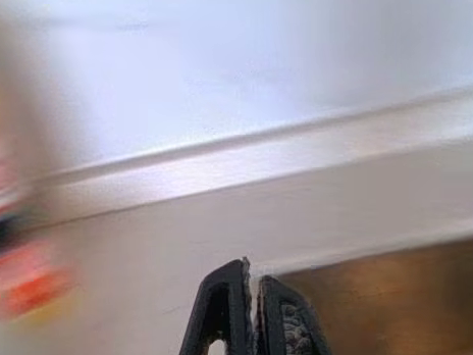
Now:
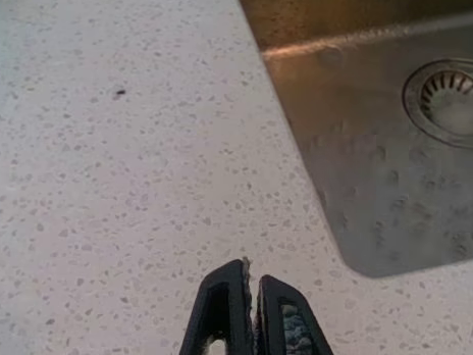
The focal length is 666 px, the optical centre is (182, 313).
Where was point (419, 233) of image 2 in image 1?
out of view
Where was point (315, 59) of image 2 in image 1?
out of view
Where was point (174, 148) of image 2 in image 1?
out of view
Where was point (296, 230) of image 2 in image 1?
out of view
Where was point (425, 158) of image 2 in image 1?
out of view
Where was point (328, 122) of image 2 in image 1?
out of view
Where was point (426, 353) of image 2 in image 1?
out of view
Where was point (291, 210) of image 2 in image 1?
out of view
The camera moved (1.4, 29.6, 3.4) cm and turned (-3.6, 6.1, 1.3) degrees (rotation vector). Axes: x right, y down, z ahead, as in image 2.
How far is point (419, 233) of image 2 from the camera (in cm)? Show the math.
Match in image 1: out of view, so can't triangulate
Estimated depth ~ 60.0 cm
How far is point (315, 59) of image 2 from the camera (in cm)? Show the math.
Match in image 1: out of view, so can't triangulate
Estimated depth ~ 70.2 cm
